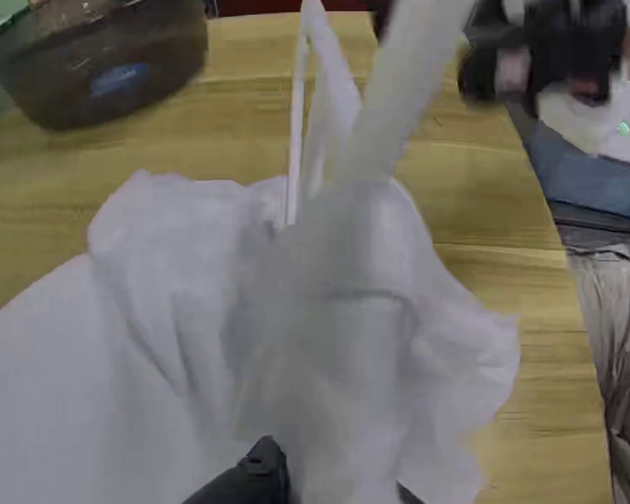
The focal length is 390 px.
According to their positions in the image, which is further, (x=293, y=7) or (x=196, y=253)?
(x=293, y=7)

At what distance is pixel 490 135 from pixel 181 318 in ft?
1.19

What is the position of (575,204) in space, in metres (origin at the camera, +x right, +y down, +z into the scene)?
(0.961, -0.185, 1.242)

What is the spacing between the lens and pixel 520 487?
19.5 cm

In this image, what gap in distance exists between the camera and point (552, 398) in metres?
0.23

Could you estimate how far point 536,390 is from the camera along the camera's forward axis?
0.23 metres

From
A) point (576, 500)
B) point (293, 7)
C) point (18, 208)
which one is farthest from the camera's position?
point (293, 7)

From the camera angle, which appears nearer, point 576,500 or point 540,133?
point 576,500

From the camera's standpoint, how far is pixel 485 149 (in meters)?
0.38

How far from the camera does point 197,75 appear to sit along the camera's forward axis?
1.674 ft

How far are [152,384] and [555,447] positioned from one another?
27.6cm

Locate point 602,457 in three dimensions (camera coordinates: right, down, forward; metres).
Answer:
(0.199, 0.137, 0.197)

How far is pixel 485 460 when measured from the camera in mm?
208

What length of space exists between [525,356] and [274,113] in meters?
0.36

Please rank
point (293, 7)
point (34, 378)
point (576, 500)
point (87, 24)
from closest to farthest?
point (576, 500) → point (34, 378) → point (87, 24) → point (293, 7)

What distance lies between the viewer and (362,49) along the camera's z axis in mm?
527

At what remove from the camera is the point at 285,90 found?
1.524 ft

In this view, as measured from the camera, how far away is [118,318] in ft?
0.87

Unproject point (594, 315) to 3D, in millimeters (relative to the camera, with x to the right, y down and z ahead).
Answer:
(289, 62, 335)

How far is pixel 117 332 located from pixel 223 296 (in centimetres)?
8.7

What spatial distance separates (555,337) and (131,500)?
0.32 m

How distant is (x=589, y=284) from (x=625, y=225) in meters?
1.24
